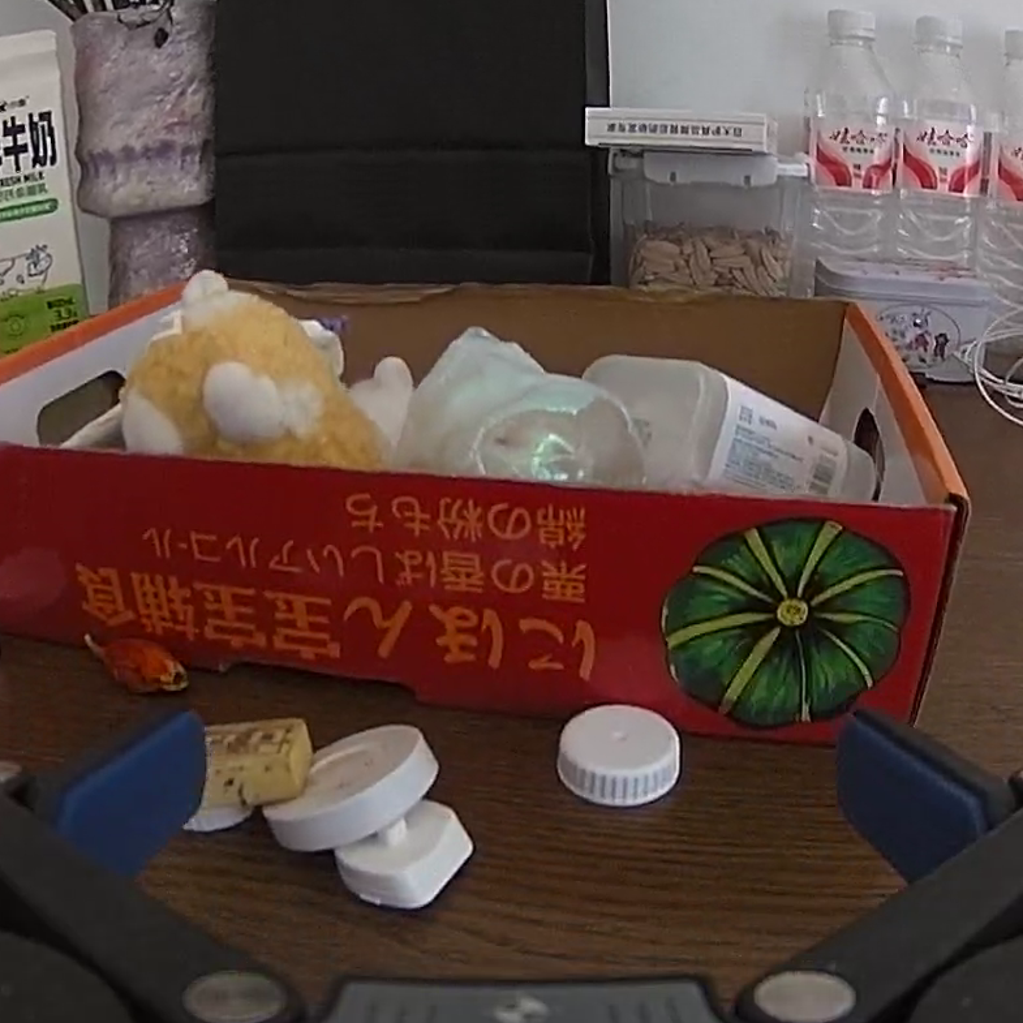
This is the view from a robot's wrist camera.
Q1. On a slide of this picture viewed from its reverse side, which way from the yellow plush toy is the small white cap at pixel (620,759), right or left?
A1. left

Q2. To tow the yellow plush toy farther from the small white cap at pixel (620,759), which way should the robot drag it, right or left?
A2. left

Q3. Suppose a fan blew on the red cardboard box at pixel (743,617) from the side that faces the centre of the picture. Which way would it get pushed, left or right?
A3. right

